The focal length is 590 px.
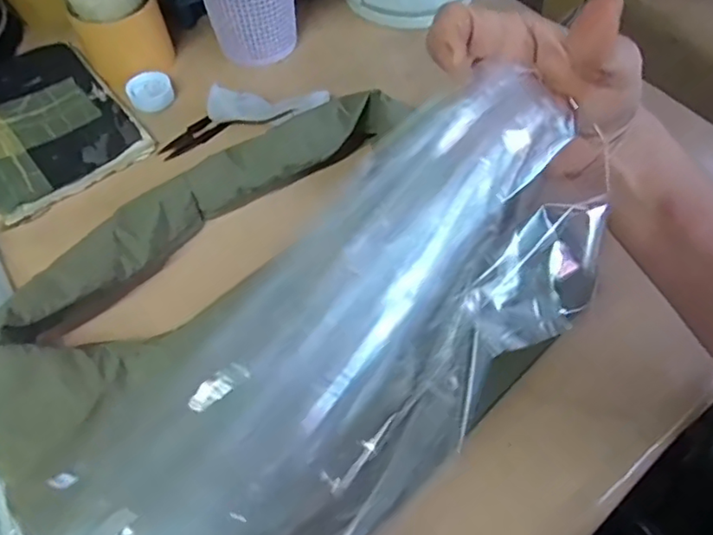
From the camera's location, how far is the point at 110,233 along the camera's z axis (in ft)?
1.45

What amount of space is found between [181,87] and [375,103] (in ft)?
0.77

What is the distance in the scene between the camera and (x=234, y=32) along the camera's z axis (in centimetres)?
57.8

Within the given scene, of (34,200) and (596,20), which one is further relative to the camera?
(34,200)

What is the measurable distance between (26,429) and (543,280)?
322 millimetres

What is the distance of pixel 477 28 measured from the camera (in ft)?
0.87

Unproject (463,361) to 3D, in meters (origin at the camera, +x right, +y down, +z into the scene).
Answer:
(0.043, 0.037, 0.233)

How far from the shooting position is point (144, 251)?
0.45 meters

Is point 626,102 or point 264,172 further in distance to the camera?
point 264,172

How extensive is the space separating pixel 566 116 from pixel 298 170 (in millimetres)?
270

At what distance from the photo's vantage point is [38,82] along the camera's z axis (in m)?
0.61

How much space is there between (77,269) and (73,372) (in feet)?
0.24

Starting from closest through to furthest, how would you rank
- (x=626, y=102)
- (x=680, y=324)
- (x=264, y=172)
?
(x=626, y=102) → (x=680, y=324) → (x=264, y=172)

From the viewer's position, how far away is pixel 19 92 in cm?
60.1

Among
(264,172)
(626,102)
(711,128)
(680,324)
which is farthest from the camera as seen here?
(711,128)

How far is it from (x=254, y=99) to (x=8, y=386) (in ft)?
1.03

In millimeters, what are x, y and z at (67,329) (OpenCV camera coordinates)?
(-207, 43, 446)

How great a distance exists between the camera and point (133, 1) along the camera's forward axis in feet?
1.87

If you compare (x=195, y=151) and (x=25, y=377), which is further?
(x=195, y=151)

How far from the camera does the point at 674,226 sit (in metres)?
0.32

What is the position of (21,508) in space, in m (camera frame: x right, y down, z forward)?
(-0.197, 0.142, 0.374)

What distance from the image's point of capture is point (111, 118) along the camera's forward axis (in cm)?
57.7

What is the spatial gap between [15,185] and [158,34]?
210 mm
